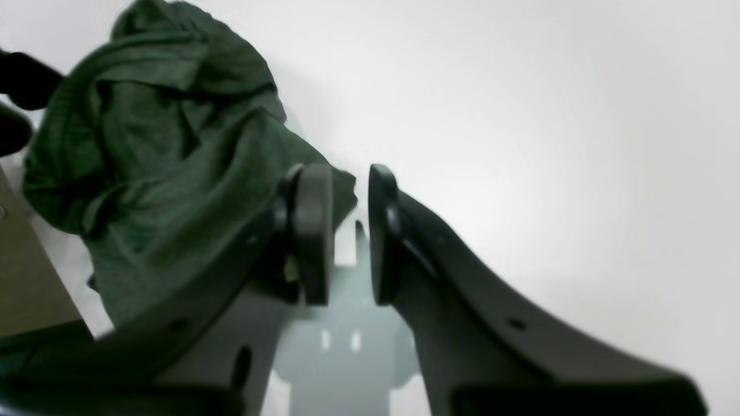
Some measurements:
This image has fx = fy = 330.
pixel column 473, row 325 distance to camera ... 5.8 centimeters
pixel column 613, row 57 rearward offset from pixel column 210, row 344 ... 15.5 centimeters
pixel column 131, row 301 depth value ... 18.7 centimeters
pixel column 297, row 83 depth value ... 24.4 centimeters
